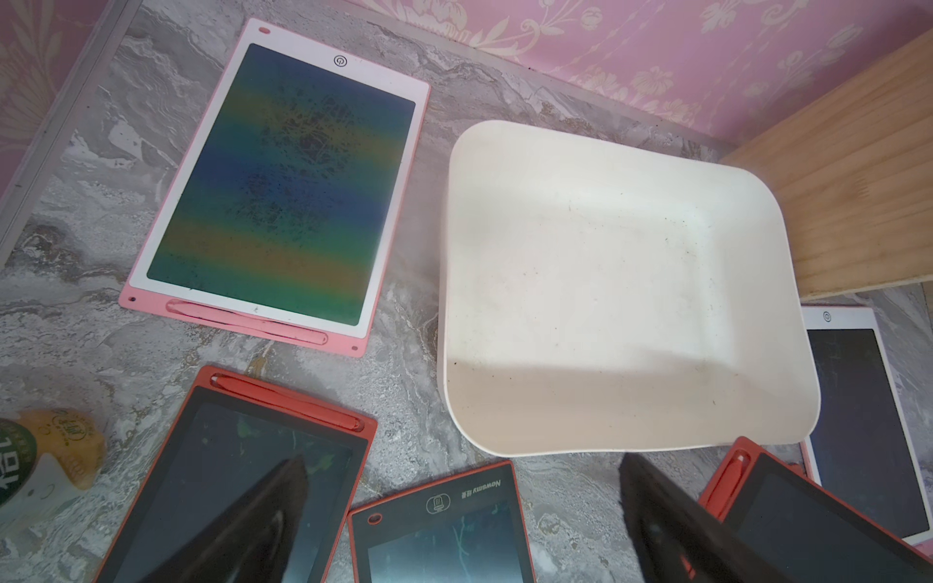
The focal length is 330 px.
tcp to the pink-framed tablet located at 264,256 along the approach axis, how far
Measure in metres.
Estimated 0.203 m.

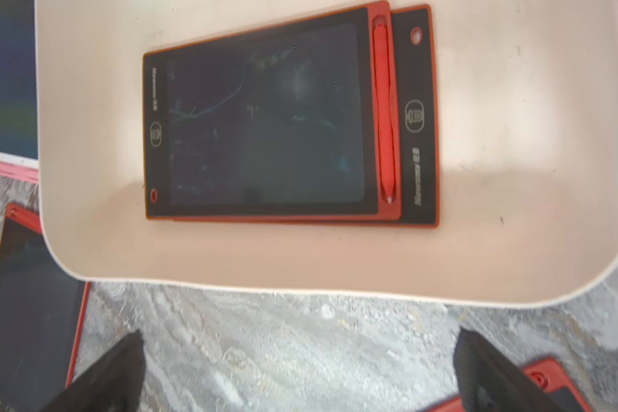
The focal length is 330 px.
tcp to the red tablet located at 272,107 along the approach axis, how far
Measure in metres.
Estimated 0.192 m.

